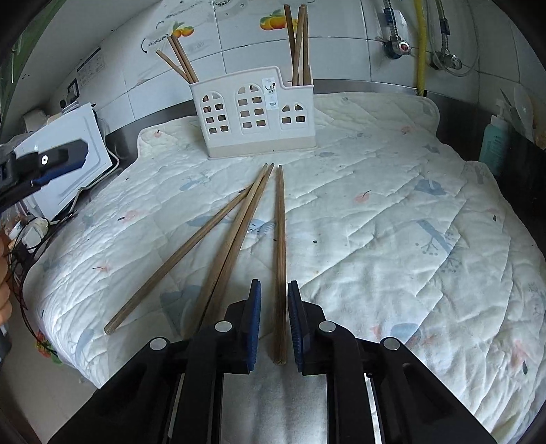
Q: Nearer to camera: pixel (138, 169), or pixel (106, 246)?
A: pixel (106, 246)
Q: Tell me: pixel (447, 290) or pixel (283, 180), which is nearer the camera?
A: pixel (447, 290)
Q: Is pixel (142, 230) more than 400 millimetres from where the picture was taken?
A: no
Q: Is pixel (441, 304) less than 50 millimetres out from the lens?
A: no
